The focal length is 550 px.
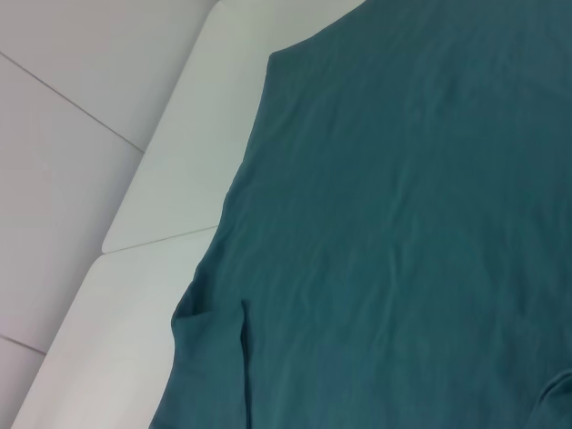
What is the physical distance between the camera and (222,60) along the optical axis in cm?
93.7

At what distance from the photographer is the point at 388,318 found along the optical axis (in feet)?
1.317

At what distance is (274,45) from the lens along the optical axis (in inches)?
32.05

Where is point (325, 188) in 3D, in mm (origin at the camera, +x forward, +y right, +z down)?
(539, 38, -25)

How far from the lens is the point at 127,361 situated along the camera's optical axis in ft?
2.099

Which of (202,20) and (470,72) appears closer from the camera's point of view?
(470,72)

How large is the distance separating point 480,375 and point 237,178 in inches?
15.91

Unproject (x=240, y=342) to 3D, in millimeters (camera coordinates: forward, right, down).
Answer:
(505, -42, 117)

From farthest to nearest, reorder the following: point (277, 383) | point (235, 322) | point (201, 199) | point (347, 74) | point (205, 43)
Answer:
point (205, 43) > point (201, 199) > point (347, 74) > point (235, 322) > point (277, 383)

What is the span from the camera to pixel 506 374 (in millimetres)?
319

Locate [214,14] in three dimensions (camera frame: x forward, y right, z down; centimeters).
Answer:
(108.6, -14.0, -39.0)

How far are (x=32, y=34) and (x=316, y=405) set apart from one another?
0.766 metres

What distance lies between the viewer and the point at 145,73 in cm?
101.5

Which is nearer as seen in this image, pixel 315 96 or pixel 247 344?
pixel 247 344

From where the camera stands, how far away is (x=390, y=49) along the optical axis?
0.583 m

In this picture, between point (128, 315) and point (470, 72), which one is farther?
point (128, 315)

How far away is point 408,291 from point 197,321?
248 millimetres

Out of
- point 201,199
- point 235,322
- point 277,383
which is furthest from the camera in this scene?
point 201,199

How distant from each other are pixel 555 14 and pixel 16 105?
29.82 inches

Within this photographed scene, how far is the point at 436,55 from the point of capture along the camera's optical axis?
1.712ft

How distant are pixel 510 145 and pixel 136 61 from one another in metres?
0.773

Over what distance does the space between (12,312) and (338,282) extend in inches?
23.54

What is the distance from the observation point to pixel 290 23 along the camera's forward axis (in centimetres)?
81.2
